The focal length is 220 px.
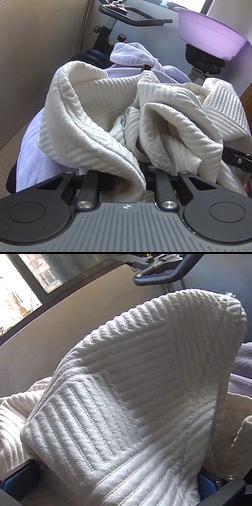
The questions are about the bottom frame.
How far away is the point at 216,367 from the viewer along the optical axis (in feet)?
0.382

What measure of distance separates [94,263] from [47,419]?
4.699ft

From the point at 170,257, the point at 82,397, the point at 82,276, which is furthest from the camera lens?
the point at 82,276

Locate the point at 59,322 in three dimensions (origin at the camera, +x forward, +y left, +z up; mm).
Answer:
(1090, 337, 303)

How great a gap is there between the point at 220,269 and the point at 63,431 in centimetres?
119.7

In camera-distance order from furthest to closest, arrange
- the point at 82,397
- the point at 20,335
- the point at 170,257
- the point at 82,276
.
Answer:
the point at 82,276, the point at 20,335, the point at 170,257, the point at 82,397

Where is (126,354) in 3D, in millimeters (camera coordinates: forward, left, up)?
(108, 0, 12)

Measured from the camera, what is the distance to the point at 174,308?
11.3cm

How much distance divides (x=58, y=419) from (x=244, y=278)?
3.760 feet

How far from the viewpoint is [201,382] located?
115mm

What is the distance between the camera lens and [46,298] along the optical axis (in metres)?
1.136

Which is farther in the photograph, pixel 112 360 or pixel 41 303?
pixel 41 303

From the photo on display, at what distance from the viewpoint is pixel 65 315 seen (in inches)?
43.40

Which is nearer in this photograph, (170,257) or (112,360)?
(112,360)

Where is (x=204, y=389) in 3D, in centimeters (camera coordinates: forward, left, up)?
(11.4, -4.2, -0.4)

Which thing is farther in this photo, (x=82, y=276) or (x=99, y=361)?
(x=82, y=276)

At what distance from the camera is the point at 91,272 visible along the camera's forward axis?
1242 mm

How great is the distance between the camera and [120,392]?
106mm

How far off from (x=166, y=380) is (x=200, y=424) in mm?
29

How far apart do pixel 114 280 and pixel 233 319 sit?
1222 mm

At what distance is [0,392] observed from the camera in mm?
971

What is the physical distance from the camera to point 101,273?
1.250 meters

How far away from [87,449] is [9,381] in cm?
105.6
